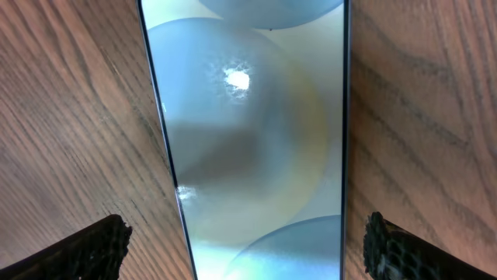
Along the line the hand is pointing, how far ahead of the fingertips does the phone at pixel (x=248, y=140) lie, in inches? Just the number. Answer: 1.1
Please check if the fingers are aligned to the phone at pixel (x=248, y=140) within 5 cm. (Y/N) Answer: Y.
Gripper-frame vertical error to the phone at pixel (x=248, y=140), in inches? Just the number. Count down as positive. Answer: -0.9
